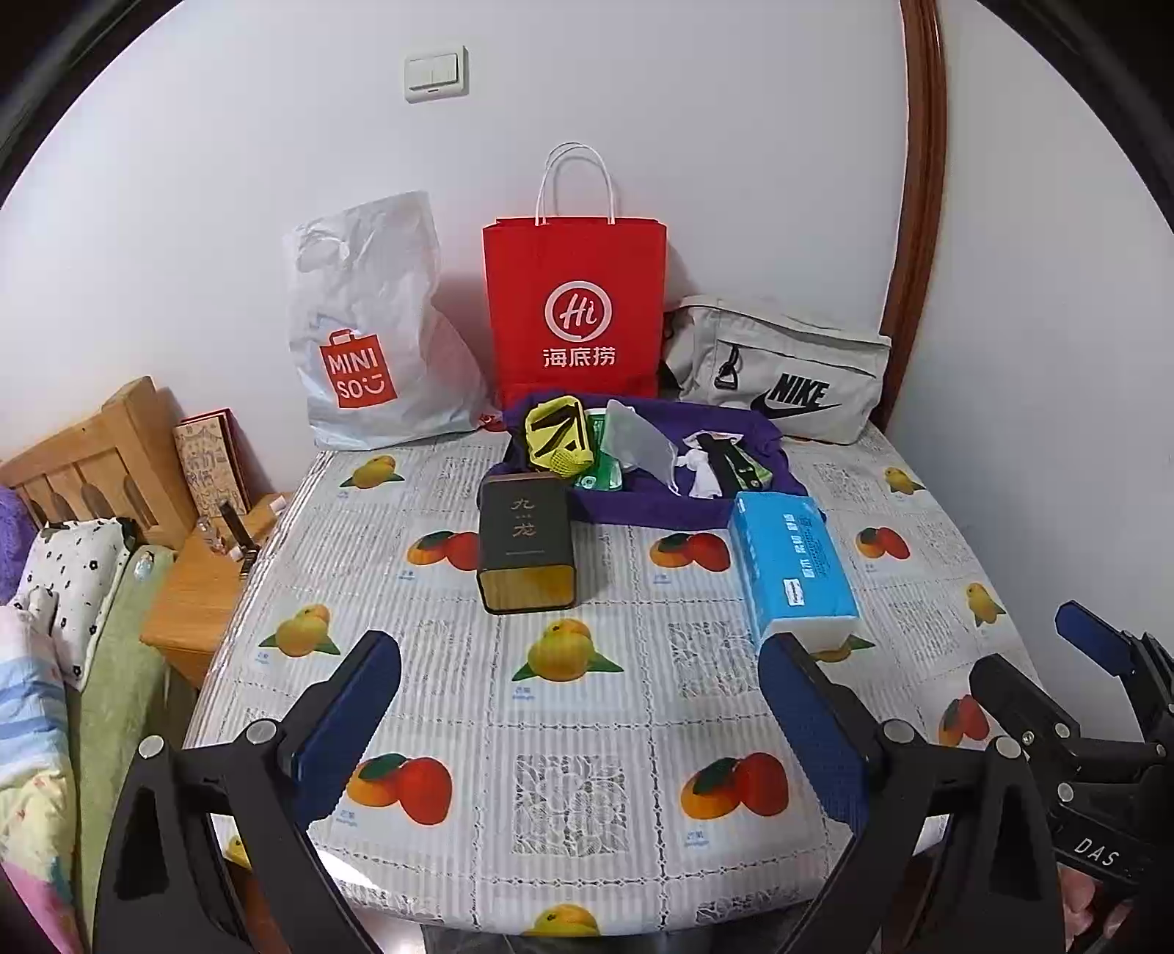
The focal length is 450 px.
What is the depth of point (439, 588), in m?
0.411
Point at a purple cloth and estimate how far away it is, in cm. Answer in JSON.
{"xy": [646, 505], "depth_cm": 45.9}
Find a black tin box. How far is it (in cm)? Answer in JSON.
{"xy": [524, 542], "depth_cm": 37.0}
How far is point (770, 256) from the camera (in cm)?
60.7
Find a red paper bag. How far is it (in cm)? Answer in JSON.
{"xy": [576, 307], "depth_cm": 53.7}
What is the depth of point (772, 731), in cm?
30.2
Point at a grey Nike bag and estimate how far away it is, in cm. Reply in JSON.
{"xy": [784, 368], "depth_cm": 55.6}
